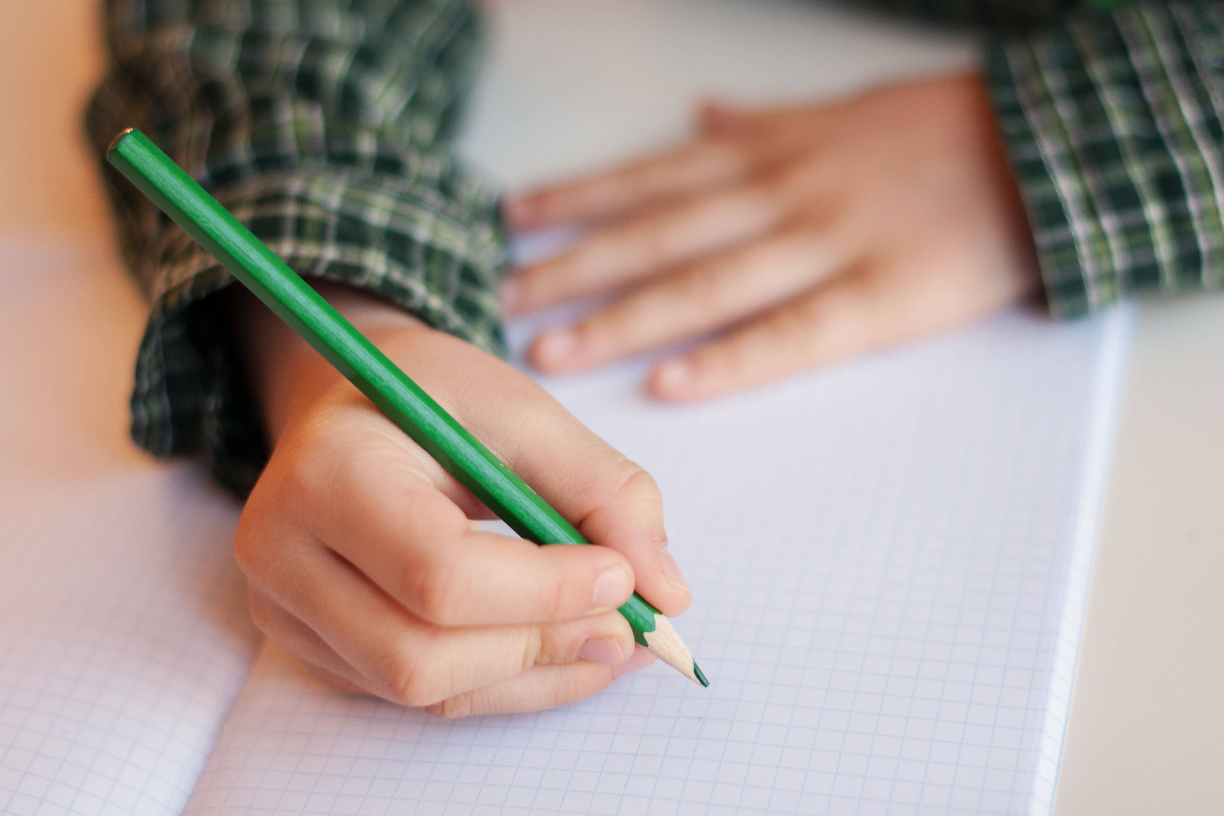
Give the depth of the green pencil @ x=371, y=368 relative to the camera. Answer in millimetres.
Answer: Roughly 271 millimeters.
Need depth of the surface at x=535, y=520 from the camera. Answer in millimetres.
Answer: Roughly 275 millimeters.
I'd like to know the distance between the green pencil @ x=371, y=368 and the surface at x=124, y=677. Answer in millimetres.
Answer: Roughly 98 millimeters.
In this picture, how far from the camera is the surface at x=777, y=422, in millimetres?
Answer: Roughly 361 millimeters.
